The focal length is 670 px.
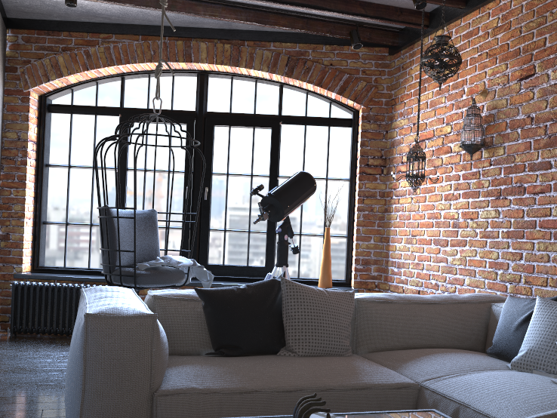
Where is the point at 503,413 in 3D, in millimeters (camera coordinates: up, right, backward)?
(-719, 789, -2297)

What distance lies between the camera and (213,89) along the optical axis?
44005 millimetres

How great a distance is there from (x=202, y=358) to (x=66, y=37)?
3.96 m

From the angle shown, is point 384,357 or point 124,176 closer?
point 384,357

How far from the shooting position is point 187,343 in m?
3.18

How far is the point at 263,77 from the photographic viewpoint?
20.0 feet

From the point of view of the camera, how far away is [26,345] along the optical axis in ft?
17.3

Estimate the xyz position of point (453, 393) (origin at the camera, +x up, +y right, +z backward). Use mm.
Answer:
(-729, 691, -2595)

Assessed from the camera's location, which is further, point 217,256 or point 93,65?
point 217,256

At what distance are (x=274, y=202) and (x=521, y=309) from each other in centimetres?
216

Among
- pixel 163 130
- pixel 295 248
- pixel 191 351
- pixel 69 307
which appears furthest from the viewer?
pixel 163 130

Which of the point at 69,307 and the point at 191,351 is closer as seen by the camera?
the point at 191,351

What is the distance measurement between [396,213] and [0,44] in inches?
138

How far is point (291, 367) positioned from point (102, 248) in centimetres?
197

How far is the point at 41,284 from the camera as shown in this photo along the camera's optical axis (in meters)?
5.67

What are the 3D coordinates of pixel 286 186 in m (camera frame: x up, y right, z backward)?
(0.17, 0.06, -5.03)

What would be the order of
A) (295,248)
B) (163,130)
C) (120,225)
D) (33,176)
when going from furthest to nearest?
1. (163,130)
2. (33,176)
3. (295,248)
4. (120,225)

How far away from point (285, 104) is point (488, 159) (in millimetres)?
40262

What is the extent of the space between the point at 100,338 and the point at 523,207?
2.69 m

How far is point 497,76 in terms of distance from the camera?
434 cm

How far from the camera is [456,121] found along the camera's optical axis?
189 inches

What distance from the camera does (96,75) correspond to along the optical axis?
6076 mm

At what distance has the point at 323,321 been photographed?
3.16m
